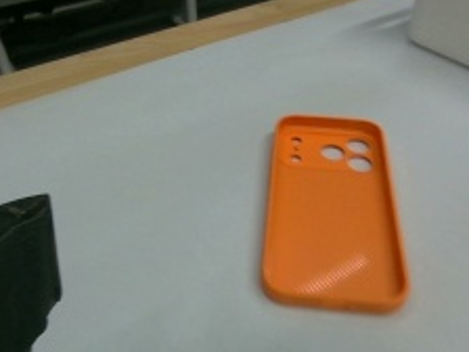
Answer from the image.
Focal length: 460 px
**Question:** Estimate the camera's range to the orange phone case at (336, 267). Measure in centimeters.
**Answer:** 24.7 centimeters

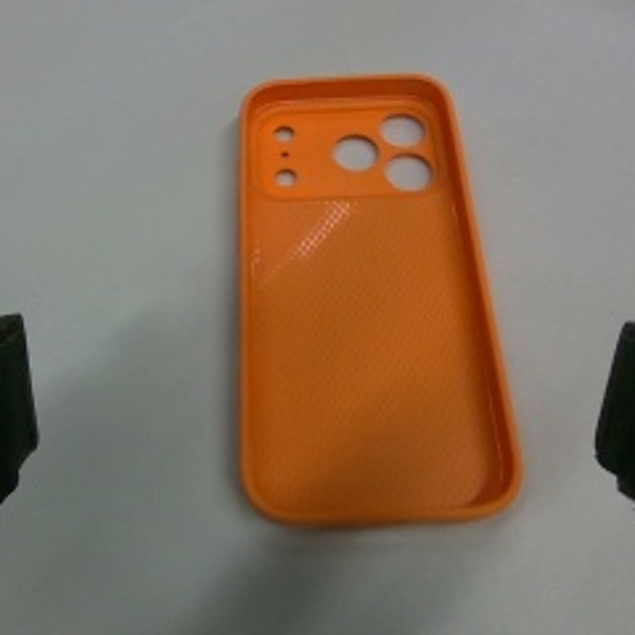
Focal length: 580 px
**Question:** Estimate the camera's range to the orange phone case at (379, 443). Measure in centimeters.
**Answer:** 16.5 centimeters

